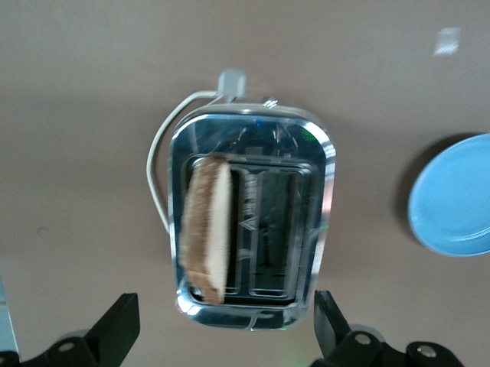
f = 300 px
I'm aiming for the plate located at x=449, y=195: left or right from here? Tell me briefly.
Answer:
It's right for the plate.
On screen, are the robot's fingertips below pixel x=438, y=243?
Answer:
Yes.
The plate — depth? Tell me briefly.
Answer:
Somewhere near 453 mm.
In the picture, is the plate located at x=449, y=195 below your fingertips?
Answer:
No.
